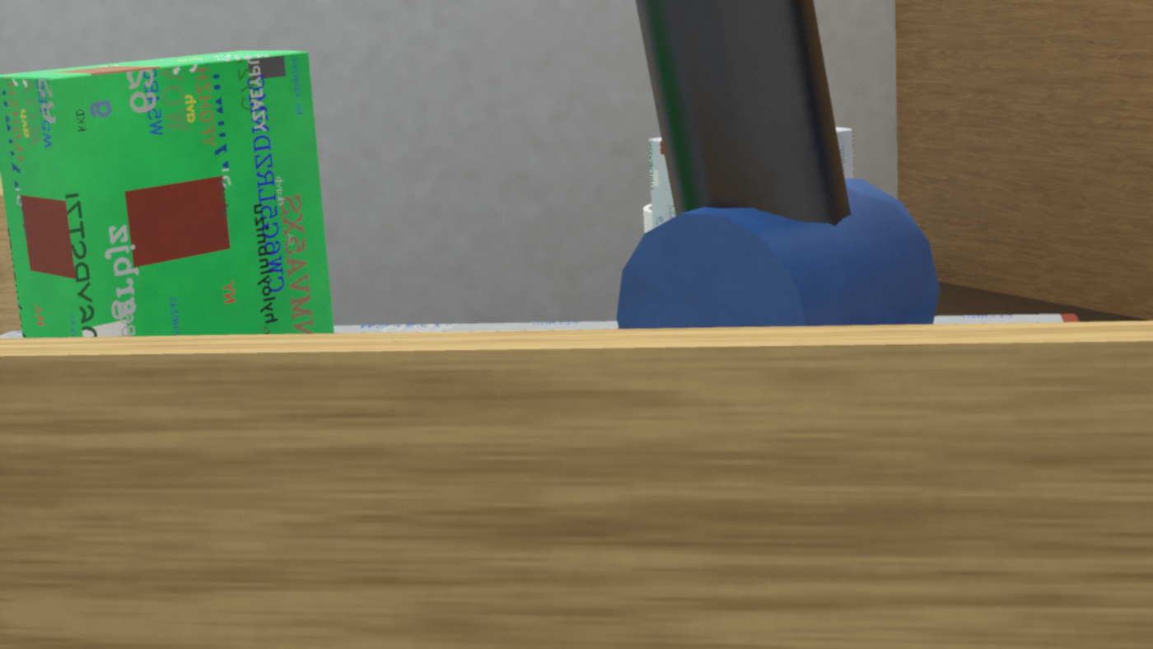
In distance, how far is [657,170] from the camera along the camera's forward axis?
3.193ft

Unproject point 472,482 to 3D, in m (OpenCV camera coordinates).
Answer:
(-0.026, 0.040, 0.414)

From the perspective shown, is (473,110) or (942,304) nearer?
(473,110)

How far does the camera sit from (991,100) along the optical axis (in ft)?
15.527

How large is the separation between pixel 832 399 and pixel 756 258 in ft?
1.051

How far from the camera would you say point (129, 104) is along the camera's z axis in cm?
79.4

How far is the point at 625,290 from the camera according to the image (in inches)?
29.94

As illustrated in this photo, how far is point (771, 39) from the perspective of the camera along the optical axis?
2.377 feet

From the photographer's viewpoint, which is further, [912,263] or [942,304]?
[942,304]

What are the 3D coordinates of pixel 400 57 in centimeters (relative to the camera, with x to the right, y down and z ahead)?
(-43.7, -66.5, 410.7)

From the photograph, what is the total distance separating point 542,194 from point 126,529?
3985mm

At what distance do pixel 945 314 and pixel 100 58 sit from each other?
2353mm

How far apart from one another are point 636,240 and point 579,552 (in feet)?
13.758

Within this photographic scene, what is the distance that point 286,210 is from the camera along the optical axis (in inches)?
34.09

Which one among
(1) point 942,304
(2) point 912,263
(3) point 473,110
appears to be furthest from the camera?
(1) point 942,304

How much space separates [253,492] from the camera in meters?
0.425

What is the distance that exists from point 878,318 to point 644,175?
385.4 centimetres

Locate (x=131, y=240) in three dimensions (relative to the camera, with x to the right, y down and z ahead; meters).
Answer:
(-0.217, -0.041, 0.803)

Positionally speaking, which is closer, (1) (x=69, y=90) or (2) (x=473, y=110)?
(1) (x=69, y=90)

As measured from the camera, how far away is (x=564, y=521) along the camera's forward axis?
412mm

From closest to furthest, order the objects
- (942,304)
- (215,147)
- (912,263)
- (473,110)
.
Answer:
1. (912,263)
2. (215,147)
3. (473,110)
4. (942,304)

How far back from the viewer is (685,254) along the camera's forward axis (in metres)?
0.733

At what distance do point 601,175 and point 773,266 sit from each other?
12.501ft
